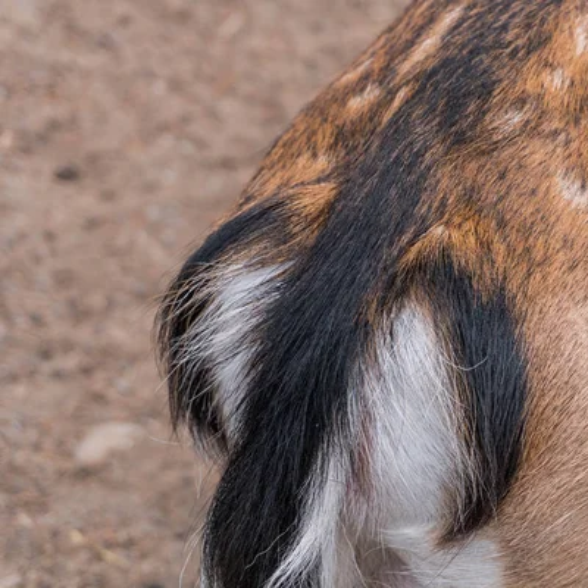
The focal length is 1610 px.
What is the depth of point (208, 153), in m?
1.53
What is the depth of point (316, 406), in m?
0.81
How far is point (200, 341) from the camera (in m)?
0.84
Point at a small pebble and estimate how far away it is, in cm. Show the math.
Position in the image: (106, 441)
Edges: (74, 457), (138, 427)
Size in the image = √((138 - 74)² + (457 - 427)²) = 71 px
Actual size ≈ 5.5 cm
Depth = focal length × actual size / size in the image = 1610 × 5.5 / 71 = 124.7 cm
